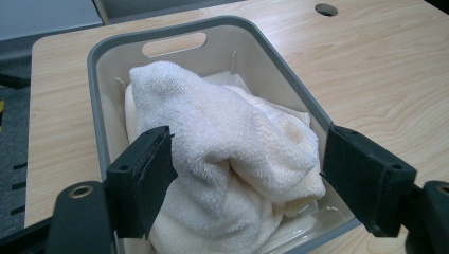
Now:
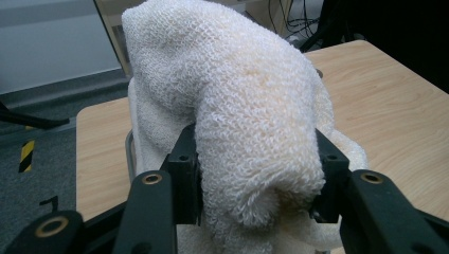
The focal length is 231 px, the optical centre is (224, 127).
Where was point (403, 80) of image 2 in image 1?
[432, 20]
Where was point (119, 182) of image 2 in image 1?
[85, 122]
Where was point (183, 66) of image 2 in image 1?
moved
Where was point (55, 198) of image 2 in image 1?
hidden
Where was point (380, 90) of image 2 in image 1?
[405, 29]
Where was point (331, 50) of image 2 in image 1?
out of view
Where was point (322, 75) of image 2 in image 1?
[337, 12]
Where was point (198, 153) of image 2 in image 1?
moved
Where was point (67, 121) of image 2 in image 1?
hidden
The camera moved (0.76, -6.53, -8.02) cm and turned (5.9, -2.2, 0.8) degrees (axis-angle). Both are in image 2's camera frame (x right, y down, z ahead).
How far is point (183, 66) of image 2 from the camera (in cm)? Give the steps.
Match in image 1: it moved, so can't triangulate
Depth: about 8.9 cm
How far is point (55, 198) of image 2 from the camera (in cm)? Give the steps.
Match in image 1: hidden, so can't triangulate
Depth: about 97.7 cm
